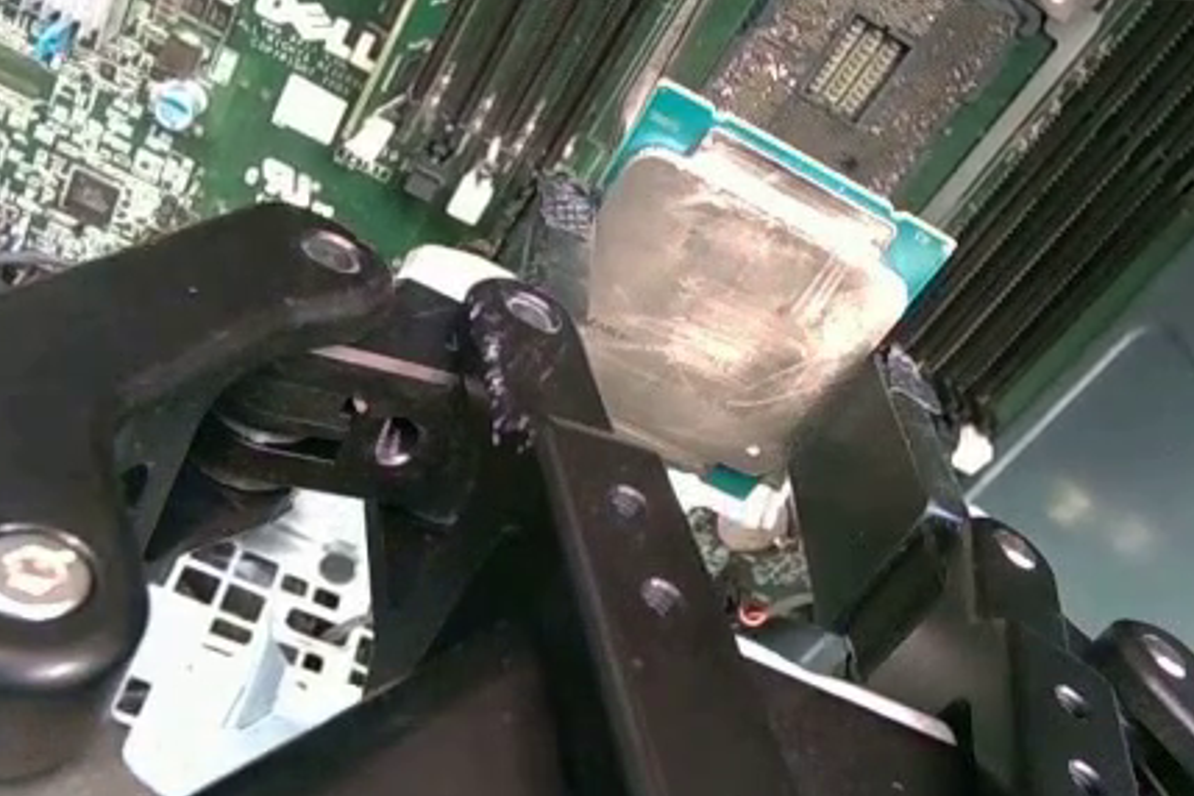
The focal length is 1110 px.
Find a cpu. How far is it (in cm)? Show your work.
Position in the image: (727, 299)
Edges: (594, 223), (847, 370)
Size in pixels = √((847 - 594)² + (370 - 223)²) = 293 px
Real size ≈ 4.0 cm
Depth = focal length × real size / size in pixels = 1110 × 4.0 / 293 = 15.2 cm
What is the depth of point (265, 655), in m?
0.297
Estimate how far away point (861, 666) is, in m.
0.121
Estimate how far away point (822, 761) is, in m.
0.083
